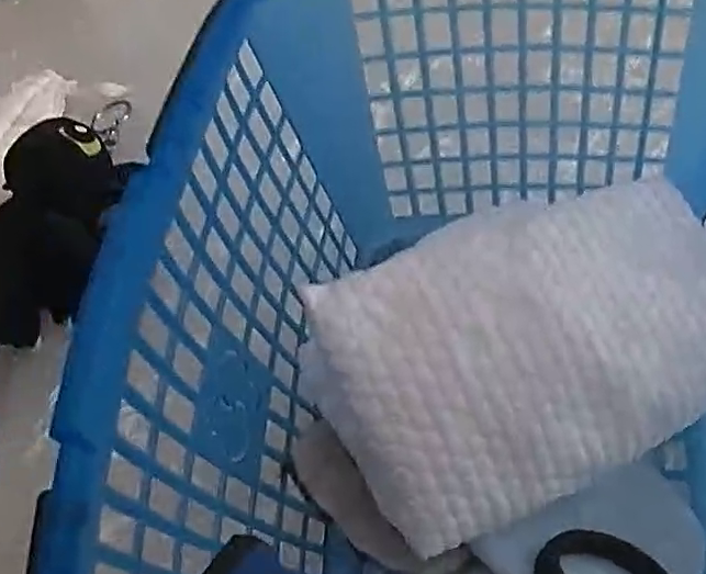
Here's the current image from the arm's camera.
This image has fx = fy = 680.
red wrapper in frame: NO
basket pixel: (283, 43)
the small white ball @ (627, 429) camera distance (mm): not in the image
the spot at (406, 307) camera depth (mm): 189
far object the toy vs the spot at (112, 522): toy
the spot at (381, 414) depth (mm): 184
pixel of the white quilted cloth: (536, 350)
